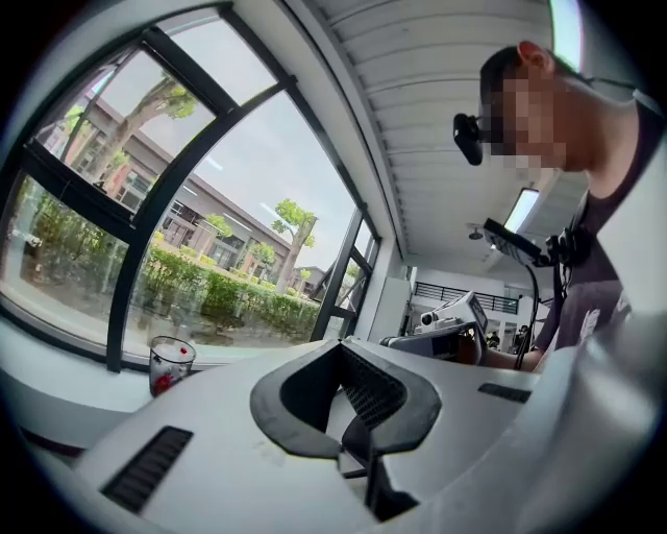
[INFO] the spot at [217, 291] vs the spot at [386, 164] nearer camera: spot at [217, 291]
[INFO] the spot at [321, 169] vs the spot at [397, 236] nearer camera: spot at [321, 169]
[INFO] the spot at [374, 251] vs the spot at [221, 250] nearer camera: spot at [221, 250]
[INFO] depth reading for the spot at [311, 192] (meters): 1.33
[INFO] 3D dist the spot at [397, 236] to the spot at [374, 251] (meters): 0.54
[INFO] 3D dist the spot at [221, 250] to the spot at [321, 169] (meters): 1.12
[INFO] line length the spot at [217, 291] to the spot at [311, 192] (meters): 1.09
